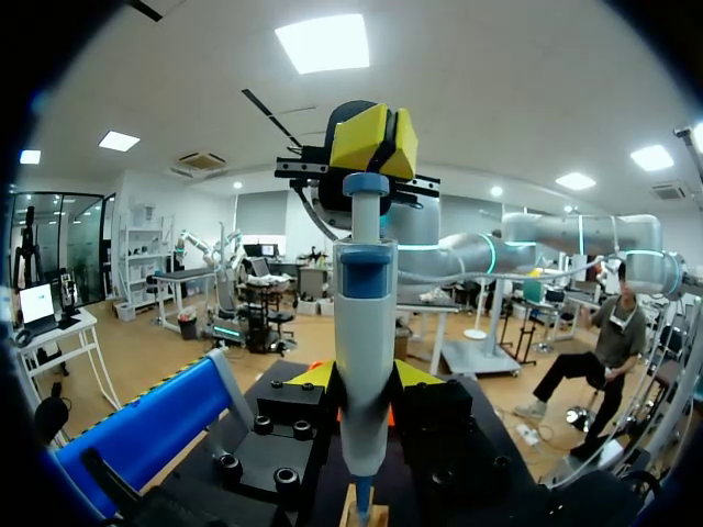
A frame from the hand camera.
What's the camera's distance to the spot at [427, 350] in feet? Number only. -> 8.8
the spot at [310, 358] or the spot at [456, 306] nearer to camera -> spot at [456, 306]
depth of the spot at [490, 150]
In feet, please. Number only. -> 8.3
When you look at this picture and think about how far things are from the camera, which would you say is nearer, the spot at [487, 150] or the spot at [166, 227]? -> spot at [487, 150]
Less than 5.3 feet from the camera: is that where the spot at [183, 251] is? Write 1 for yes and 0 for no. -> 0
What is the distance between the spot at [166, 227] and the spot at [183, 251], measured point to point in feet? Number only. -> 7.4
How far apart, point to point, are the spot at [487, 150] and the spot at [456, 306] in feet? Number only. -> 7.7
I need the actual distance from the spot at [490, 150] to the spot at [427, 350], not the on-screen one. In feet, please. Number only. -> 9.2
